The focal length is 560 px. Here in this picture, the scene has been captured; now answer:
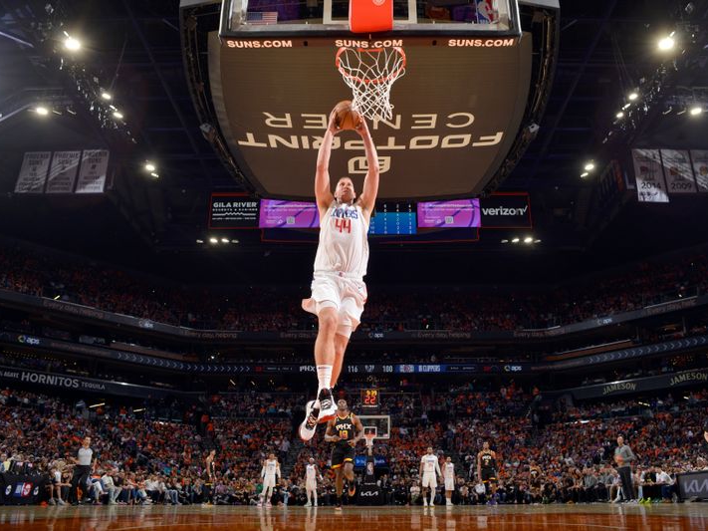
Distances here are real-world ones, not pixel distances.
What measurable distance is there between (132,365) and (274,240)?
12.7m

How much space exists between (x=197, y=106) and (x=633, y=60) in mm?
15453

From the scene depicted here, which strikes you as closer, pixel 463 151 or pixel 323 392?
pixel 323 392

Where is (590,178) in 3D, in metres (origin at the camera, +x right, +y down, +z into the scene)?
(11.30, -4.15, 26.42)

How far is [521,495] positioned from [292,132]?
1772cm

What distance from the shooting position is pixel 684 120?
21.3 m

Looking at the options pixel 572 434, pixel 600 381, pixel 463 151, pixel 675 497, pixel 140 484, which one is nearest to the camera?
pixel 463 151

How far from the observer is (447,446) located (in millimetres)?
28038

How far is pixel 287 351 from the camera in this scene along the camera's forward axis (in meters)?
36.5

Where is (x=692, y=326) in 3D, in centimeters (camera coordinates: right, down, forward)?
(1882, 338, 3050)

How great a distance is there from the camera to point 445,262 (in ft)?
111

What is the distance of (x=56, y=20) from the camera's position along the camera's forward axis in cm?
1570

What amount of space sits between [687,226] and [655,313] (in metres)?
4.88

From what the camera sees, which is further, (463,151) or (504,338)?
(504,338)

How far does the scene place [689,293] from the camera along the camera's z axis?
1162 inches

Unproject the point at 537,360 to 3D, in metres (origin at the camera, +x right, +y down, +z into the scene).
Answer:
(11.35, 5.86, 34.29)

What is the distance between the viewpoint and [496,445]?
90.2 feet

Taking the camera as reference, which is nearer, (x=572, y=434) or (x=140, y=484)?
(x=140, y=484)

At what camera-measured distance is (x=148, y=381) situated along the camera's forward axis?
34883mm

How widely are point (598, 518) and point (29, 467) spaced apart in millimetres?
16829

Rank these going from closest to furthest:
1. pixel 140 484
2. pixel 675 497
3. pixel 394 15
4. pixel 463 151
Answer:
pixel 394 15 < pixel 463 151 < pixel 675 497 < pixel 140 484

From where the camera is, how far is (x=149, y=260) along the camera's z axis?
111ft

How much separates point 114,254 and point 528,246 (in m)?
23.7
